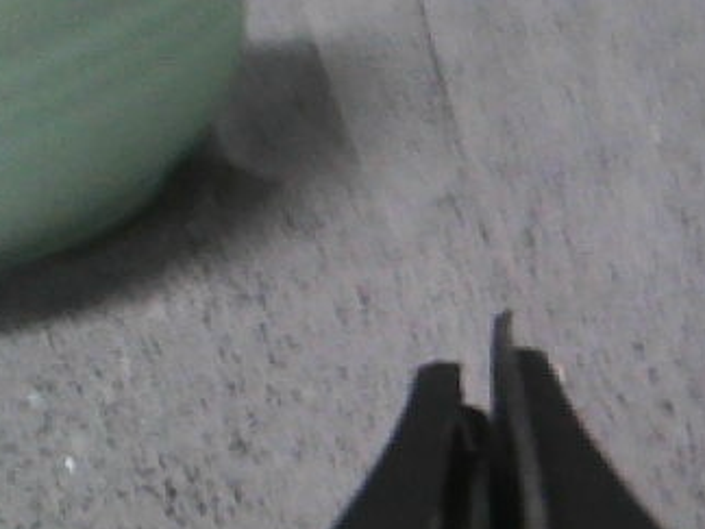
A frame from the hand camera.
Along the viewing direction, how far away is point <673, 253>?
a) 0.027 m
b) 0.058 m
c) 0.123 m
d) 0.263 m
d
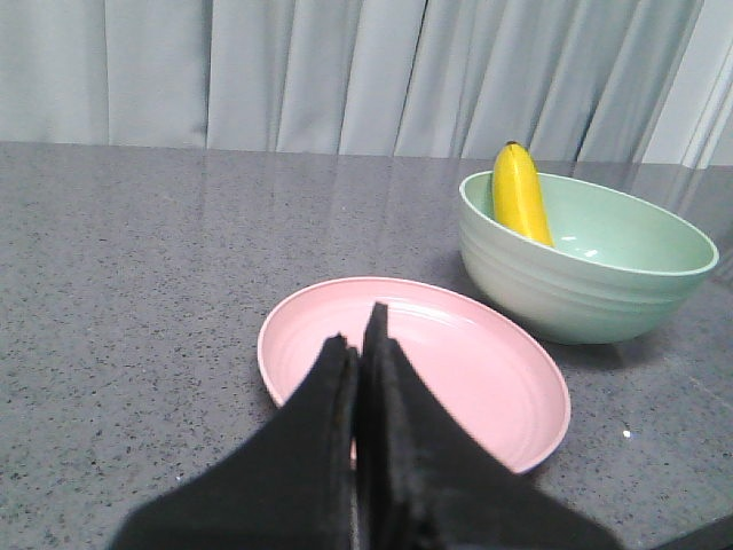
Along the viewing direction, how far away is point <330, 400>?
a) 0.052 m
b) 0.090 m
b
